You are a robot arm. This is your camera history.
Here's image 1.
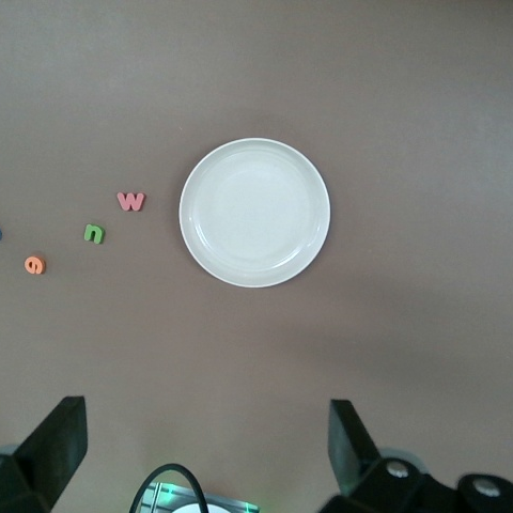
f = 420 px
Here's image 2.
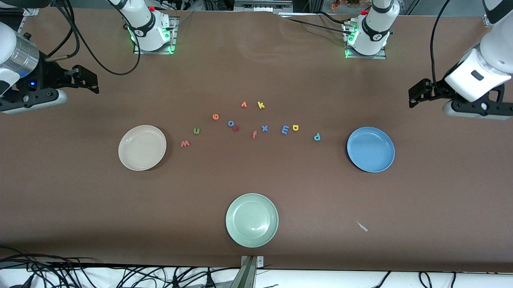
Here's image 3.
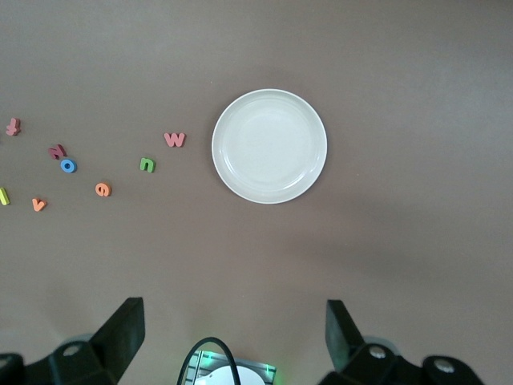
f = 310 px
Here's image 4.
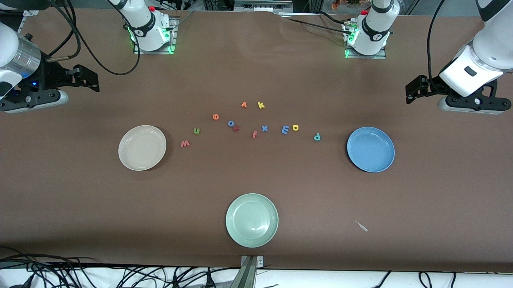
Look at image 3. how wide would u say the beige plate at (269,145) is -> about 0.201 m
